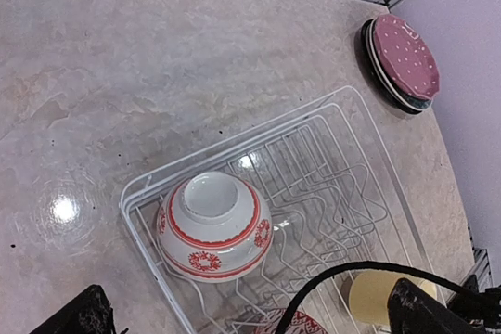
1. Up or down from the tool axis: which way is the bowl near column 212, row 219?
Go down.
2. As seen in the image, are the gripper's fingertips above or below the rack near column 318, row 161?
The gripper's fingertips appear below the rack near column 318, row 161 in the image.
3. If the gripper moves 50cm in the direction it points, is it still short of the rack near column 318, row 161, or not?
No.
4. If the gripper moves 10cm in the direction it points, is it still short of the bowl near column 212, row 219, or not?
Yes.
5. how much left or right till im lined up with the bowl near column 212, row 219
It comes to 2.5cm to the left.
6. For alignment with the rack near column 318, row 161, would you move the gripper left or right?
Confirmed: right.
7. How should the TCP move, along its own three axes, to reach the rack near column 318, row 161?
Go 11.1cm to the right, 14.9cm down and 35.2cm forward.
